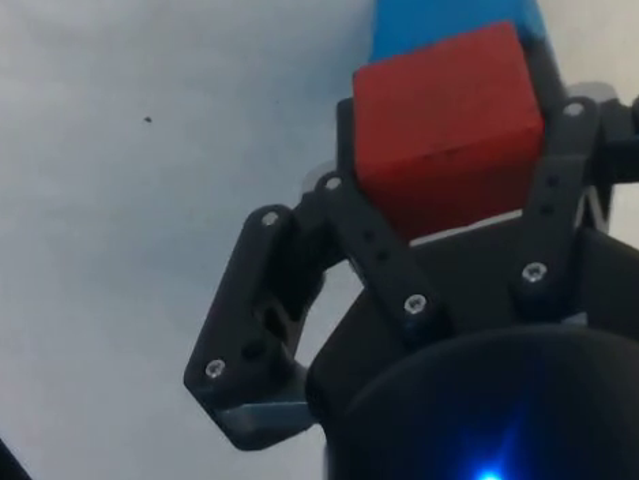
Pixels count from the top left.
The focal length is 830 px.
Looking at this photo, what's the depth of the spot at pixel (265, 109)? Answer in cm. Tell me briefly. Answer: Close to 33.1 cm.
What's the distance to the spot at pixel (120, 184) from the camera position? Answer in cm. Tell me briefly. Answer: 36.8 cm or so.
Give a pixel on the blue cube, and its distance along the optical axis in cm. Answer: (454, 0), 25.8 cm
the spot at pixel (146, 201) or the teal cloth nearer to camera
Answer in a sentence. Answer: This photo doesn't show any teal cloth.
